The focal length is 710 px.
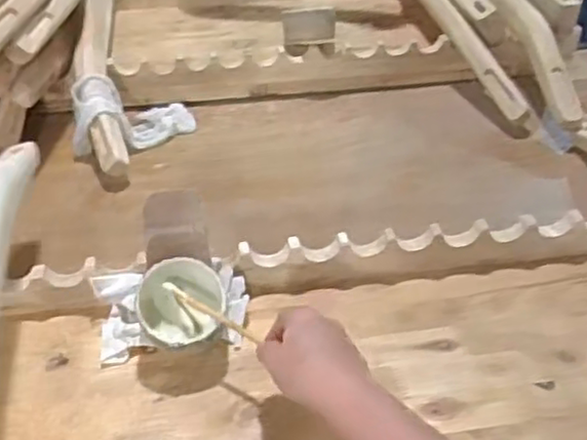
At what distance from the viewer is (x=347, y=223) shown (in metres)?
0.867

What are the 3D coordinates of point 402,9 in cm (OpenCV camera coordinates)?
(19.2, -36.7, 128.6)

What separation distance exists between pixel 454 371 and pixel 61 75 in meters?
0.670

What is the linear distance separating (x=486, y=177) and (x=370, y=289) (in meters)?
0.256

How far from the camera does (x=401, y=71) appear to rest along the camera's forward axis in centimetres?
107.0

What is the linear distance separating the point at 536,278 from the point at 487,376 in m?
0.144

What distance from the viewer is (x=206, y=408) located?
0.597 metres

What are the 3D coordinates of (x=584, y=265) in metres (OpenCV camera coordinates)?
(0.300, 0.049, 0.734)

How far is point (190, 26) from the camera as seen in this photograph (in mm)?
1226

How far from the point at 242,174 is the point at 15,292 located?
1.112 feet

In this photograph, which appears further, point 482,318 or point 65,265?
point 65,265

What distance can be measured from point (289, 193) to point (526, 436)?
43.4 cm

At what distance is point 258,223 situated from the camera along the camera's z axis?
0.870 m

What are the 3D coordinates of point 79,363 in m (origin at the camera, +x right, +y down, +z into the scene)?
(-0.197, 0.133, 0.637)

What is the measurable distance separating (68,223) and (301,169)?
0.296m

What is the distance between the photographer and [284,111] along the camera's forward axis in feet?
3.445

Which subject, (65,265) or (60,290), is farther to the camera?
(65,265)

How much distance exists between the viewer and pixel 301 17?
1113mm

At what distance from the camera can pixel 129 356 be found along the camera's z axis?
0.646 meters

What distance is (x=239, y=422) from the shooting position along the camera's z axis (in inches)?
22.99
